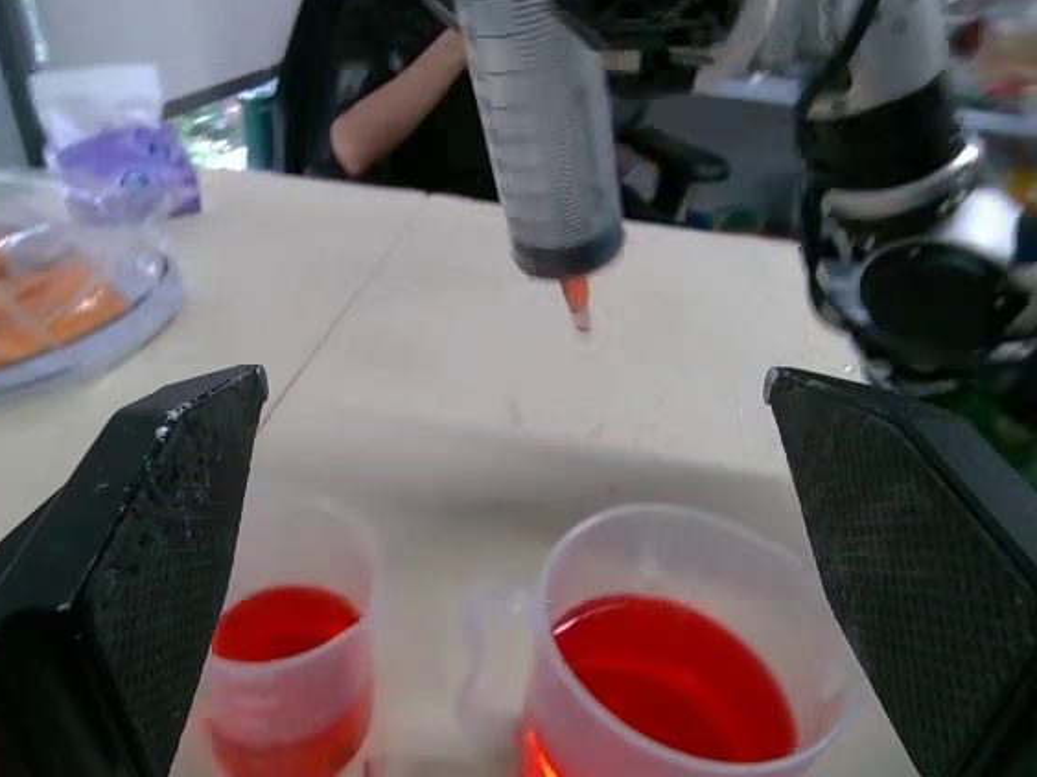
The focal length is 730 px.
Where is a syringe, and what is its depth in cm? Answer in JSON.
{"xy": [535, 94], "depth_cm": 24.8}
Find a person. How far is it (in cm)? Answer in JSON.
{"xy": [395, 80], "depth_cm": 98.7}
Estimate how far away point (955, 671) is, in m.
0.064
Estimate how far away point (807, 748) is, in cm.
19.5
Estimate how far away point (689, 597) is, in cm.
26.1
